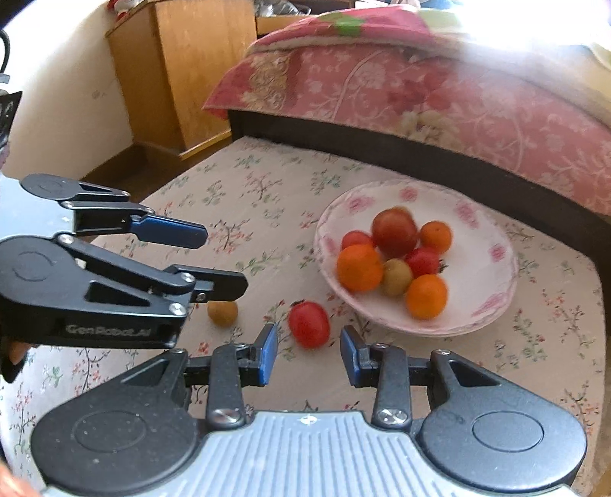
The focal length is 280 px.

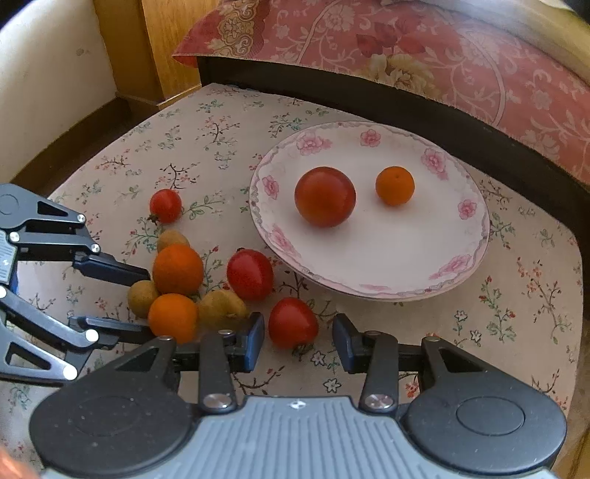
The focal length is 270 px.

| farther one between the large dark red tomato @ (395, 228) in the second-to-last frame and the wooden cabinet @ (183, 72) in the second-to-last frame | The wooden cabinet. |
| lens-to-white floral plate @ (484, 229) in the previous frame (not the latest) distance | 24.3 cm. |
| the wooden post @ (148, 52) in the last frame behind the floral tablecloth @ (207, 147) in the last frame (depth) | 25.5 cm. |
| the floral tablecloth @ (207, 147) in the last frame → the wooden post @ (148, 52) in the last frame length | 62.1 cm. |
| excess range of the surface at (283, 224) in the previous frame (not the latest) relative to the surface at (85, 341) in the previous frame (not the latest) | 22.7 cm. |
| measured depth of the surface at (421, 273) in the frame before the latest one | 21.8 cm. |
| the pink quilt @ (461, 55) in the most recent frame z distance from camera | 18.7 cm. |
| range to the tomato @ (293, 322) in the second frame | 15.1 cm. |
